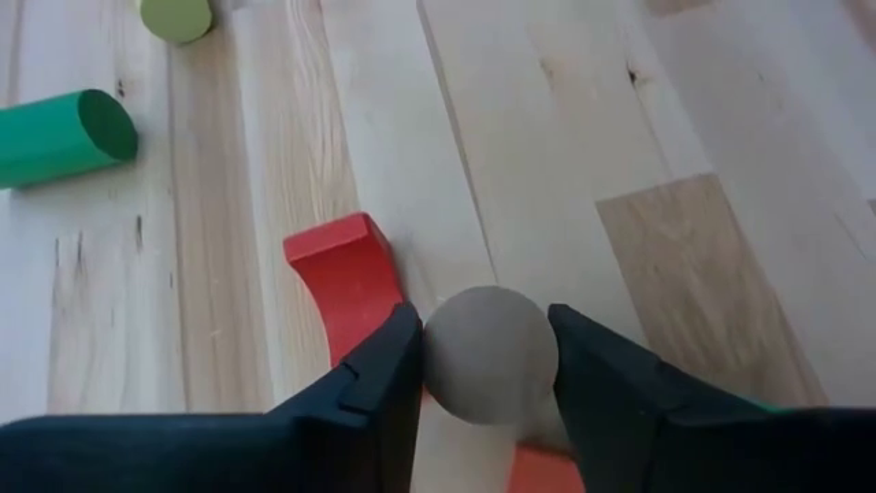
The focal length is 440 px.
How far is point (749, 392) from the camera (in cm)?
14.0
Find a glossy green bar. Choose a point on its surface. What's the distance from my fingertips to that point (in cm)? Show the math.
Where the fingertips would meet: at (483, 328), depth ≈ 11.0 cm
Glossy green bar: at (69, 134), depth ≈ 17.1 cm
Forward = object depth - fingertip depth = 17.1 - 11.0 = 6.1 cm
Right of the fingertips ≈ -15.6 cm
Down from the fingertips ≈ -6.4 cm
Straight-line distance = √(forward² + right² + down²) = √(6.1² + (-15.6)² + (-6.4)²) = 17.9 cm
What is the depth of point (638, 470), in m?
0.07
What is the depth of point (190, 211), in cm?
18.3
